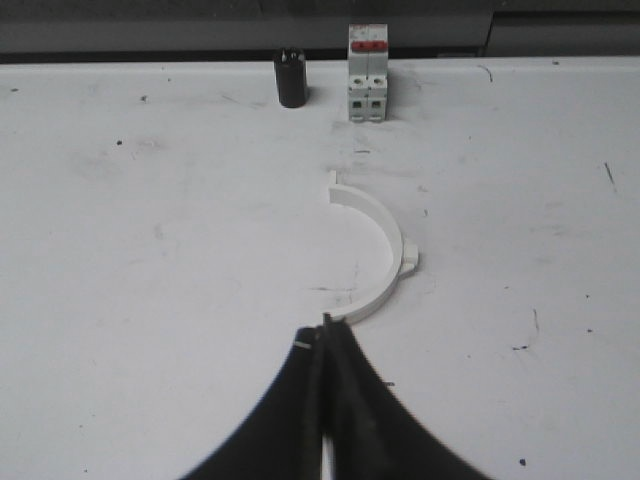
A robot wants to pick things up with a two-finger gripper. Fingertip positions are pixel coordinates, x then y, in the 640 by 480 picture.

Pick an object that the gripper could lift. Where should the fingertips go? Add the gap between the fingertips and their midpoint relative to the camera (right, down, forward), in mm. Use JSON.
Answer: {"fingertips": [[266, 86], [318, 80]], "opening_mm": 51, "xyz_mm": [-24, -142, 481]}

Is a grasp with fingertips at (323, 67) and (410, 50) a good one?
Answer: Yes

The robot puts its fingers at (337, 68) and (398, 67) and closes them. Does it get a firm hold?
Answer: Yes

